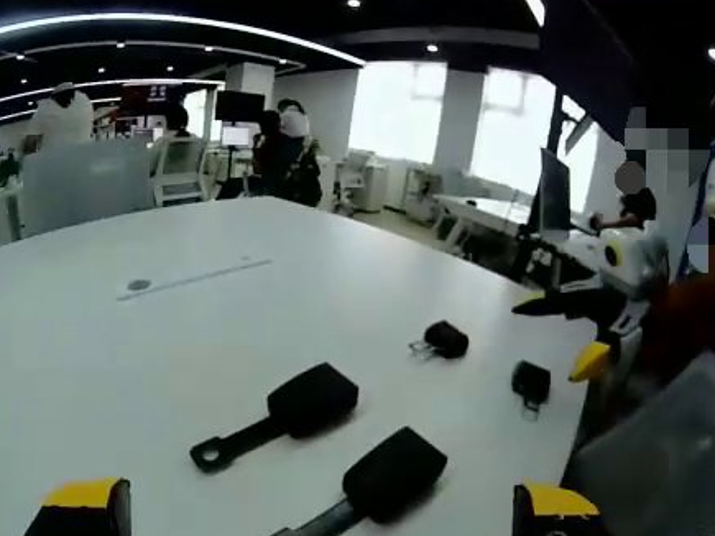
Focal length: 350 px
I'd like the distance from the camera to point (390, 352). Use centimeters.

40.9 centimeters.

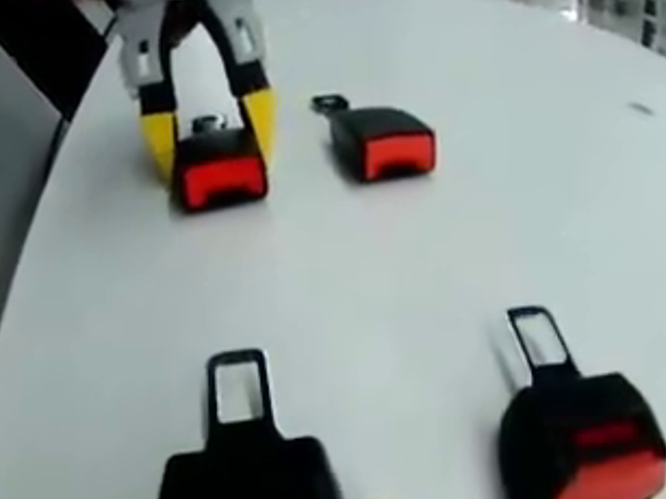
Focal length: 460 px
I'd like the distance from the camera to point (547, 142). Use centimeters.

33.0 centimeters.

